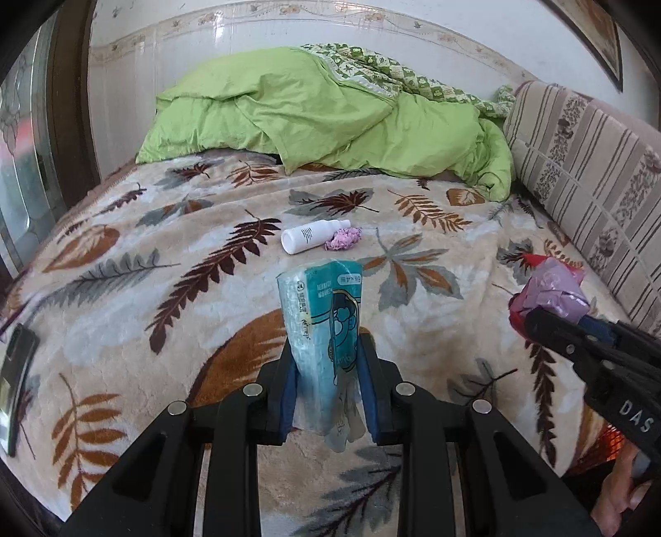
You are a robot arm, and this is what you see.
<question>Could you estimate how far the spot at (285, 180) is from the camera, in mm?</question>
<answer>That's 450 mm.</answer>
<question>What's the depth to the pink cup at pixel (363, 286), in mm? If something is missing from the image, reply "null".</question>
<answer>null</answer>
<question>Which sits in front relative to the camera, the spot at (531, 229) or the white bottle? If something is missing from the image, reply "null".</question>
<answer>The white bottle sits closer.</answer>
